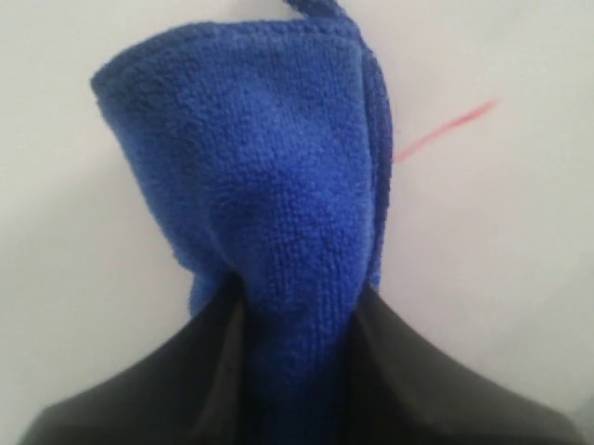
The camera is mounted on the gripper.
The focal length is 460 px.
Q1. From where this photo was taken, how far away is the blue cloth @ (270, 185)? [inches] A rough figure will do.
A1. I'd say 4 inches.

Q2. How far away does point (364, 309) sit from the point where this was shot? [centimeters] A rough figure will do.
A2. Approximately 10 centimeters.

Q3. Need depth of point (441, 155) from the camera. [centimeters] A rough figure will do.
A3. Roughly 14 centimeters.

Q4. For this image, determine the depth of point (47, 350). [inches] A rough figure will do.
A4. Roughly 6 inches.

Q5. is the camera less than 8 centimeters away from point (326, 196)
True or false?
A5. False.

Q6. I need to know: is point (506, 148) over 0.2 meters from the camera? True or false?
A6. False.

